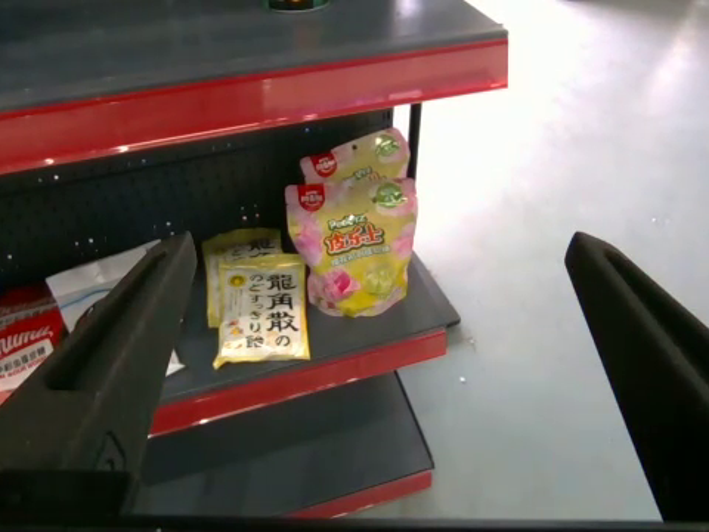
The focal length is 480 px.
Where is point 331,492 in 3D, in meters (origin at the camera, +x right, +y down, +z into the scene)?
(-0.046, 0.456, 0.977)

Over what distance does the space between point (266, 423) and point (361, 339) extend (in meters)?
0.464

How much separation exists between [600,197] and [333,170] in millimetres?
1579

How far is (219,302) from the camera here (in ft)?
2.409

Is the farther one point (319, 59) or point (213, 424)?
point (213, 424)

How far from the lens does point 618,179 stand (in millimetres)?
1976

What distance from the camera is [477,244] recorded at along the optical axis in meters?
1.725

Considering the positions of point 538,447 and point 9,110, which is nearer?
point 9,110

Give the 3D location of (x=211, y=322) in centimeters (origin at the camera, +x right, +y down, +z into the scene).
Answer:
(-21.1, 8.5, 72.0)

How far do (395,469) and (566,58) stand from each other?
96.77 inches

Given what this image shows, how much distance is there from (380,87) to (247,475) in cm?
86.3

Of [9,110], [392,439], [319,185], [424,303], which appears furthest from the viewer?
[392,439]

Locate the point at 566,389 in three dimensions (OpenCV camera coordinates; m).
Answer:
(0.580, 0.338, 1.344)

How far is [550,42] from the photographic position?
2752 mm

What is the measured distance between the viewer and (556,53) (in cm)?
266.2

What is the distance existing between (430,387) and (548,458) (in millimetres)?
331

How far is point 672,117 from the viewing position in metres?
2.276

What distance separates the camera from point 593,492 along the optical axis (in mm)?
1158

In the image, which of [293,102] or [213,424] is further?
[213,424]

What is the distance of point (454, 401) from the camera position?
4.297 feet

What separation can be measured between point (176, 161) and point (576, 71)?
242.6 cm

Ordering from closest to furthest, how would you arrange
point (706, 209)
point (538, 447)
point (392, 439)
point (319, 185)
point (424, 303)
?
1. point (319, 185)
2. point (424, 303)
3. point (392, 439)
4. point (538, 447)
5. point (706, 209)

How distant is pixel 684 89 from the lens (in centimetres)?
243.5
